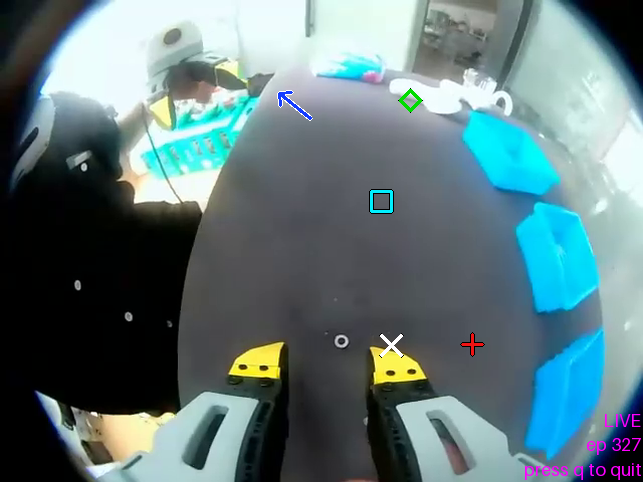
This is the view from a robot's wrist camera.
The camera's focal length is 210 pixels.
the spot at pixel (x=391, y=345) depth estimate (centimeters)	14.3
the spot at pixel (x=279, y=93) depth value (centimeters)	30.2
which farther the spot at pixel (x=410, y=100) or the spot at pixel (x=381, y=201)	spot at pixel (x=410, y=100)
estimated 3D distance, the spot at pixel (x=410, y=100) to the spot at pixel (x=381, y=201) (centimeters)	26.8
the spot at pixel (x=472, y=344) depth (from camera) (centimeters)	14.1
